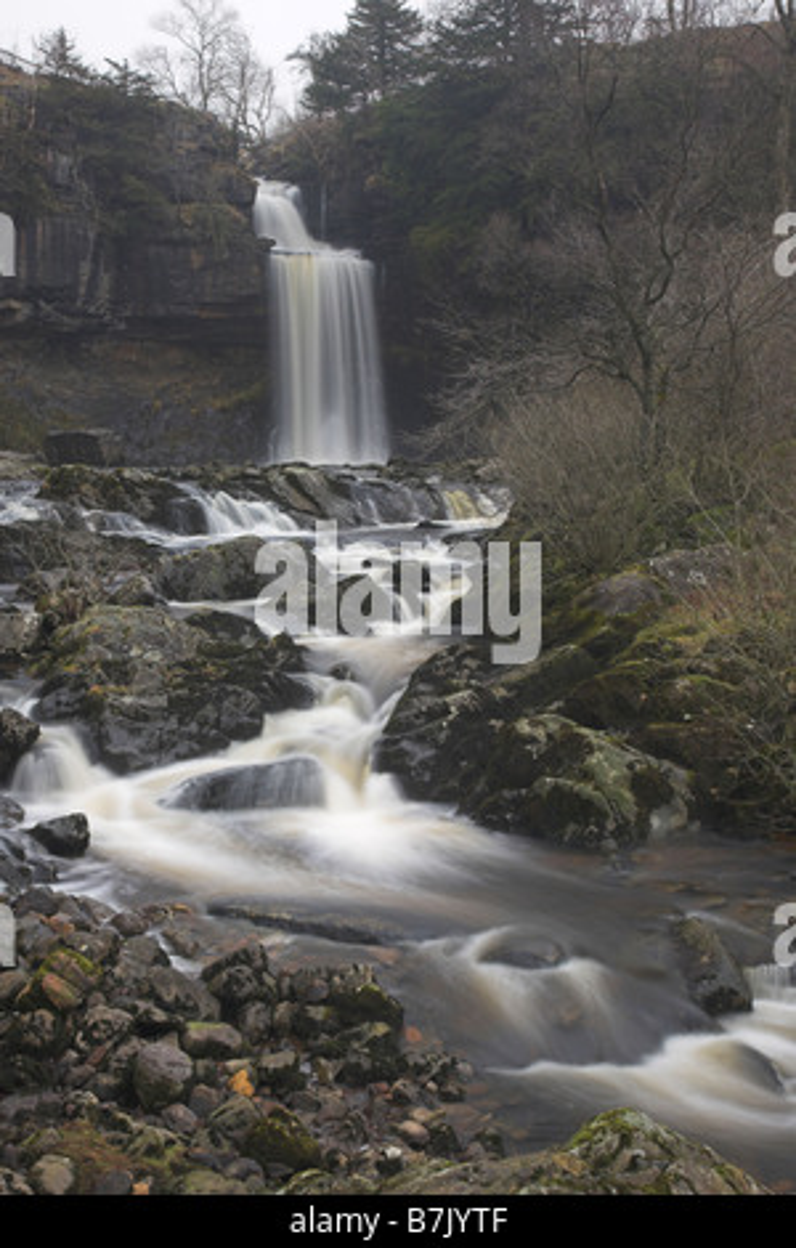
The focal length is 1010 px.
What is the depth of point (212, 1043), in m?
4.578
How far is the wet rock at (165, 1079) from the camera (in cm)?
419.1
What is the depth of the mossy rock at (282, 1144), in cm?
382.8
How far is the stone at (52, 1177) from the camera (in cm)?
344.5
